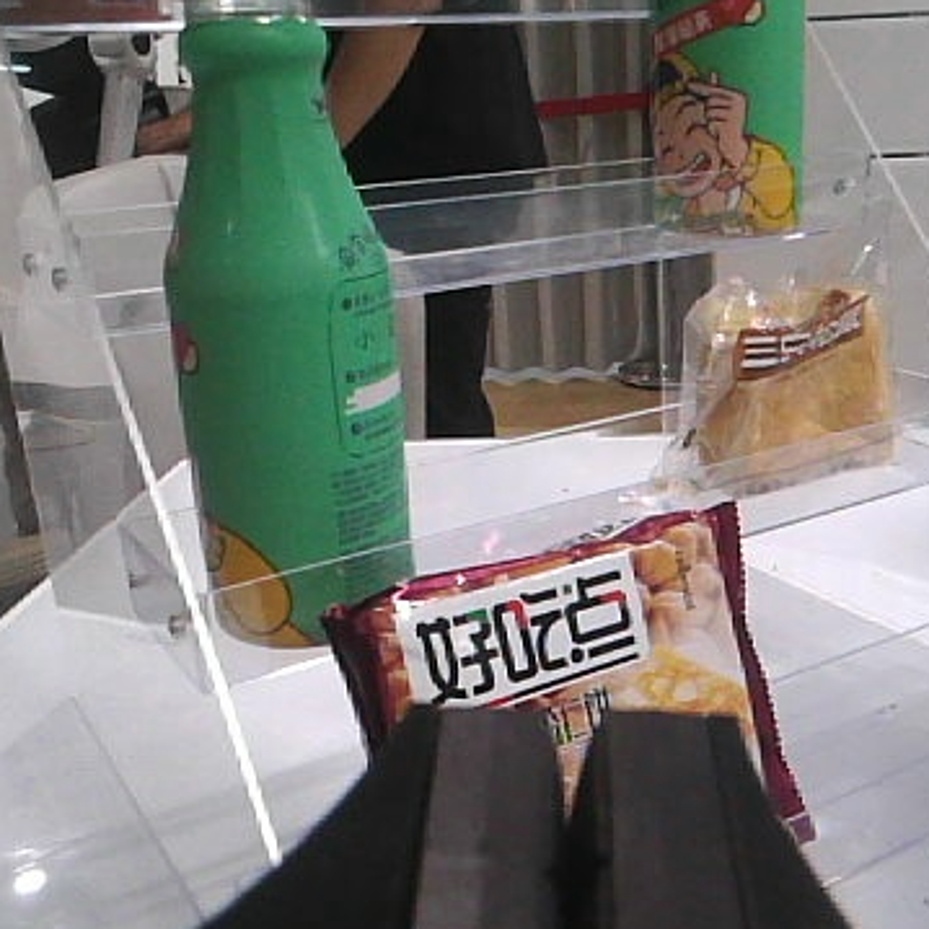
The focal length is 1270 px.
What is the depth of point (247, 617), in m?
0.39
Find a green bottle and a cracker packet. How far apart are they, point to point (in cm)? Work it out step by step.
Green bottle: pixel (283, 337), depth ~ 35.7 cm
Cracker packet: pixel (568, 661), depth ~ 37.8 cm
Gap across the image ~ 12.3 cm
Depth gap = 37.8 - 35.7 = 2.1 cm
Total distance = sqrt(gap across the image**2 + depth gap**2) = sqrt(12.3**2 + 2.1**2) = 12.5 cm
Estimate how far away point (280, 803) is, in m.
0.49
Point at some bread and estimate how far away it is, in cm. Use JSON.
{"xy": [785, 384], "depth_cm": 47.2}
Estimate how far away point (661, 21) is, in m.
0.53
